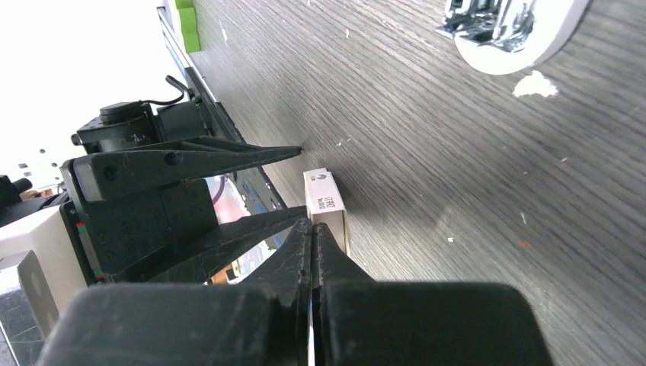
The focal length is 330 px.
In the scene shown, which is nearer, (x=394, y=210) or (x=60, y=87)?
(x=394, y=210)

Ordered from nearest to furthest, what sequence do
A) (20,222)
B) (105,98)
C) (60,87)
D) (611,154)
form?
(611,154) → (20,222) → (60,87) → (105,98)

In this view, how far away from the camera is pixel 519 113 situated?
0.086 m

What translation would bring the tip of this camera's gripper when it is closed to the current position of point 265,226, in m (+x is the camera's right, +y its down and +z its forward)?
(-0.031, 0.007, 0.061)

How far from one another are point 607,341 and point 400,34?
0.355ft

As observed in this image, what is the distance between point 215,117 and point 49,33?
0.385 metres

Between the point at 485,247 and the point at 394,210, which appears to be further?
the point at 394,210

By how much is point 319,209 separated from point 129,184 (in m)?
0.096

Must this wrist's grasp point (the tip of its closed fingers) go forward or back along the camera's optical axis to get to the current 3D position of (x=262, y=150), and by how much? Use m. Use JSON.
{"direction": "forward", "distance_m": 0.059}

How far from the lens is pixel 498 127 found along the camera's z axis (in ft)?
0.305

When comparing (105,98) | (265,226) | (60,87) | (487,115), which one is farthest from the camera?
(105,98)

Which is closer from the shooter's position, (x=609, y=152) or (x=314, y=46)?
(x=609, y=152)

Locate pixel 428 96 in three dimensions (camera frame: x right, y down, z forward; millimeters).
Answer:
(37, -31, 112)

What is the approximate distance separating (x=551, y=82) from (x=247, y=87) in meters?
0.246

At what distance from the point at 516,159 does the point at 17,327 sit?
17.4 centimetres

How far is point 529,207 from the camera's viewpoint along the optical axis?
0.093 meters

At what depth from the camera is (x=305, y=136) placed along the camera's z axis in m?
0.211

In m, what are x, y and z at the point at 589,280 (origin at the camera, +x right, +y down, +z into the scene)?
(0.070, 0.024, 0.084)

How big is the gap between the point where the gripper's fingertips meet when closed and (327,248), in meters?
0.045

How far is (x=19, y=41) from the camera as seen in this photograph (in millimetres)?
532

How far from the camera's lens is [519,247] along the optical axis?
9.9 centimetres

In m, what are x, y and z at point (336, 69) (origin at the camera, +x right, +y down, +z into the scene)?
(0.008, -0.056, 0.156)

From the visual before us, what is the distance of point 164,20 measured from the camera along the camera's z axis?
0.574 m

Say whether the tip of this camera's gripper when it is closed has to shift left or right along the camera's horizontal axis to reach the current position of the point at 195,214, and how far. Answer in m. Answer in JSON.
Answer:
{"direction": "left", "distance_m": 0.076}

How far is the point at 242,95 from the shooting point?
30.6 cm

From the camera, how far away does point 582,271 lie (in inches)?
3.34

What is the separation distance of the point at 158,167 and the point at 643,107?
18.6 centimetres
